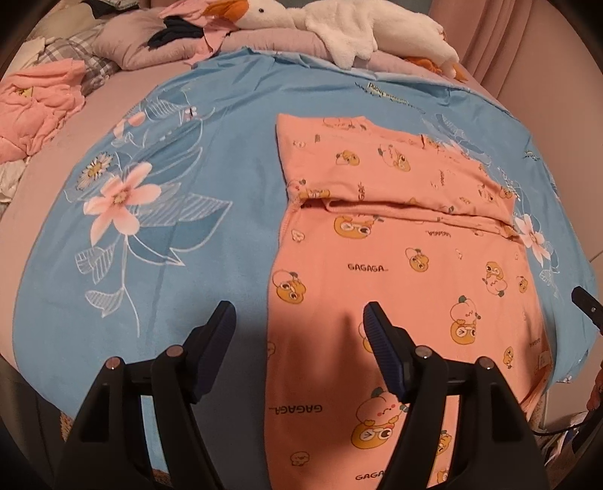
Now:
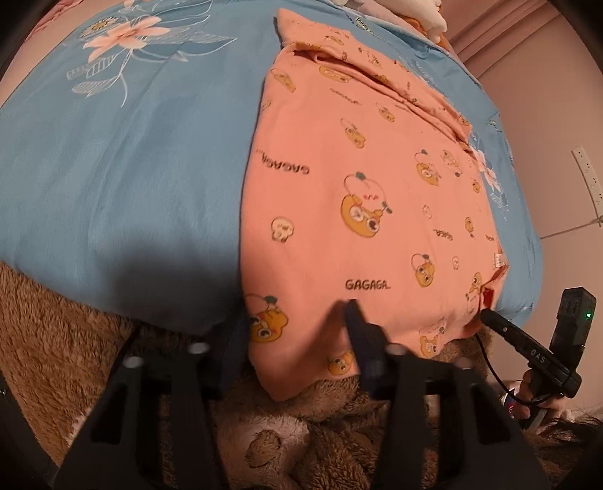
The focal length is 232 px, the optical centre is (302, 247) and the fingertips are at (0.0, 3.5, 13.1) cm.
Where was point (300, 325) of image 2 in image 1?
out of view
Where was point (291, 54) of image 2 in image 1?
[297, 214]
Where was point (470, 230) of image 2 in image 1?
[509, 361]
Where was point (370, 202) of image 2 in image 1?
[384, 415]
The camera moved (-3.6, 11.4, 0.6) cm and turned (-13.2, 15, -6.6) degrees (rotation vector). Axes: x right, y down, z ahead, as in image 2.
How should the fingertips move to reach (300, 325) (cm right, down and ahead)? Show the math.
Match in image 1: out of view, so can't triangulate
Depth by eye ≈ 11.5 cm
Right of the camera ≈ -0.1 cm
Down from the camera ≈ 4.1 cm
Offset = (right, down, depth) - fingertips = (-0.1, 4.1, 11.5) - (0.0, 3.5, 13.1) = (-0.1, 0.6, -1.6) cm
Would the fingertips close on that exact spot? yes
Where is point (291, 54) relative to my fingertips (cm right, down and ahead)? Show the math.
Match in image 1: (297, 214)
Lens distortion: too large to triangulate
Depth by eye ≈ 16.7 cm
Right of the camera ≈ -1.1 cm
Down from the camera ≈ -18.6 cm
Offset = (right, down, depth) - fingertips = (-1.1, -18.6, 16.7) - (0.0, 3.5, 13.1) = (-1.1, -22.1, 3.6) cm
Would the fingertips close on that exact spot? no
